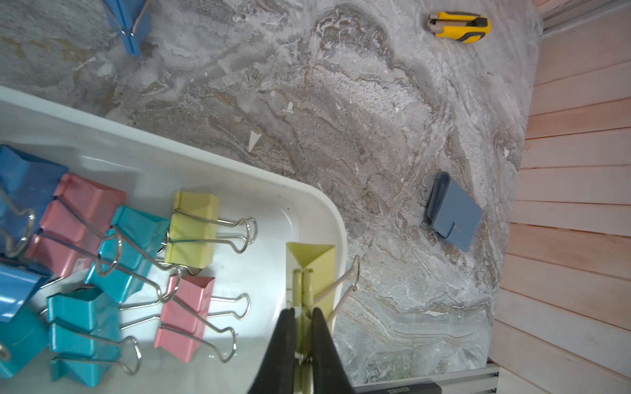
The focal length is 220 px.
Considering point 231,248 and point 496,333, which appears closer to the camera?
point 231,248

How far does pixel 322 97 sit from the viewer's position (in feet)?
0.77

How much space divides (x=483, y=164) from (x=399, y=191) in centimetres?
22.6

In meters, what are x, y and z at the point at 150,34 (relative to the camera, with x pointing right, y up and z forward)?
(-0.114, 0.112, 0.165)

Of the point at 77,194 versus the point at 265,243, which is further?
the point at 265,243

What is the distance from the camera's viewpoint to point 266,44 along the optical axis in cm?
20.5

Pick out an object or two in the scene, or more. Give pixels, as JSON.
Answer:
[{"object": "yellow binder clip", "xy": [309, 269]}]

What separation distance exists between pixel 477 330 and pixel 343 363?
0.31m

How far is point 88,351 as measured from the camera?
135 millimetres

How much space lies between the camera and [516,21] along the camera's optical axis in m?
0.44

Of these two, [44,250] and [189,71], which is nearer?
[44,250]

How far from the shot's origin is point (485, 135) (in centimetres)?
39.6

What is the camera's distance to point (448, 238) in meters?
0.33

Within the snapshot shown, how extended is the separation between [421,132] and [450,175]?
0.244ft

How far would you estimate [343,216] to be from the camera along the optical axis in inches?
10.03

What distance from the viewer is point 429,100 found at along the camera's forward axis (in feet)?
1.05

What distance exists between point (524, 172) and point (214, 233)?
0.64 m

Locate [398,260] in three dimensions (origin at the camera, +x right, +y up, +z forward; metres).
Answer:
(0.130, -0.085, 0.300)
